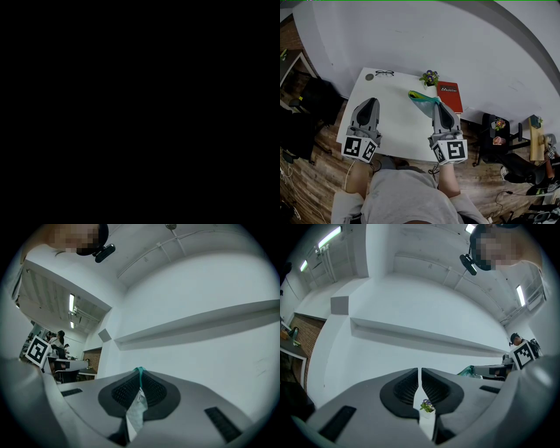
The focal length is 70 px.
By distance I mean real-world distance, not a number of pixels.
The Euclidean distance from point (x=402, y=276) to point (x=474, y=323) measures 184.6 centimetres.
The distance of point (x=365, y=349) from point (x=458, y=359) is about 110.6 centimetres.
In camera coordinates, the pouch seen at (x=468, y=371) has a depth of 17.8 centimetres.
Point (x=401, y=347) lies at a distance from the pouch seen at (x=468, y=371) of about 62.0 centimetres.
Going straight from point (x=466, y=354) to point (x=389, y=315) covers 115.3 centimetres.
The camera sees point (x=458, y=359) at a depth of 77.8 centimetres.
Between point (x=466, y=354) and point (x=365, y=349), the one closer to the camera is point (x=365, y=349).
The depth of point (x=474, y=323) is 98.8 centimetres.
